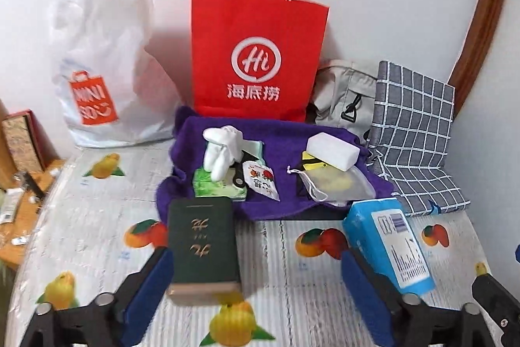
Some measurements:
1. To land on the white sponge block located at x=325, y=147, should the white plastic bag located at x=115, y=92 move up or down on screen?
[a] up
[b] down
b
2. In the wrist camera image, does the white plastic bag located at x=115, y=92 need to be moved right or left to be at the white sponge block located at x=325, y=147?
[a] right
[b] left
a
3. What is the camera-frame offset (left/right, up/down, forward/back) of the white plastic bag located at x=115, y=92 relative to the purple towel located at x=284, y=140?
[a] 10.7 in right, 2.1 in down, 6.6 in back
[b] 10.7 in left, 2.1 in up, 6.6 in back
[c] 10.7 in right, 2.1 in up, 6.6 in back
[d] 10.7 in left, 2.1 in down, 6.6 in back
b
